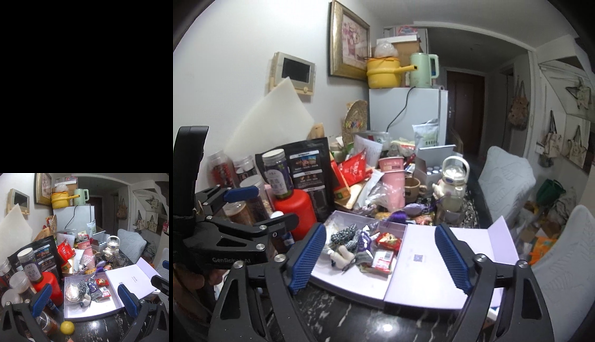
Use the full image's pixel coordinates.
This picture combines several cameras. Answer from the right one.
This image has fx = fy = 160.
camera-to-pixel x=421, y=155 distance (centimetres): 60.8
camera depth of the white open box at x=358, y=280 (centimetres): 32.1
the black-and-white checked cloth scrunchie at x=343, y=235 distance from lens (centimetres): 34.8
closest between pixel x=469, y=80 and the red snack packet at x=388, y=241: red snack packet at x=388, y=241
